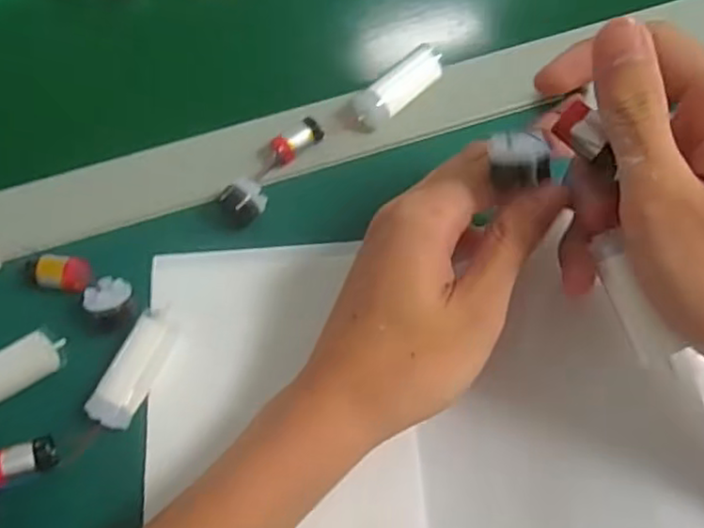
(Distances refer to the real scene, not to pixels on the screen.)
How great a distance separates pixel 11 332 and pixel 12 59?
73.3 cm

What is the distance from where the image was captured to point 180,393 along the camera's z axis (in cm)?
29.9

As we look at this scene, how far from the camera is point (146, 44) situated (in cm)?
43.9

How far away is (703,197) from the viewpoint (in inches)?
8.10

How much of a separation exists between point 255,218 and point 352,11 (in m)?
0.20

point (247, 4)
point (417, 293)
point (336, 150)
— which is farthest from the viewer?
point (247, 4)

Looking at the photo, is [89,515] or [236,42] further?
[236,42]

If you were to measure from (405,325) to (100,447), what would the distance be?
149 mm

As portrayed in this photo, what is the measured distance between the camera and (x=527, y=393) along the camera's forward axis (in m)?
0.29

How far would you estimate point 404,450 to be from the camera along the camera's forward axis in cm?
29.0

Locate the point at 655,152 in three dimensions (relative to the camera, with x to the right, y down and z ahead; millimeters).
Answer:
(97, -36, 211)

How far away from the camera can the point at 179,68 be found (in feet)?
1.48

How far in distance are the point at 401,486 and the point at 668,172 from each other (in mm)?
166

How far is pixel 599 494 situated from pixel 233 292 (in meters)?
0.18

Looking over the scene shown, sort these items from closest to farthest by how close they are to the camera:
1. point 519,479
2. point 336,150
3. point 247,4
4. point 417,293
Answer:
point 417,293
point 519,479
point 336,150
point 247,4

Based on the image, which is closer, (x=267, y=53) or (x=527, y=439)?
(x=527, y=439)

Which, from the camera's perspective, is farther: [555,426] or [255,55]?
[255,55]

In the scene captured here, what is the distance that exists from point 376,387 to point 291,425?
34 mm

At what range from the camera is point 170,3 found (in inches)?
16.76

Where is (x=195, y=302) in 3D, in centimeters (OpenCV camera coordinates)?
(-7.4, 1.8, 31.0)

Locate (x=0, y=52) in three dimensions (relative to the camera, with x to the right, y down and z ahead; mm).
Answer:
(-477, -287, 876)

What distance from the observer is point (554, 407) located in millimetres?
282

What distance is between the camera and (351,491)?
0.28 m
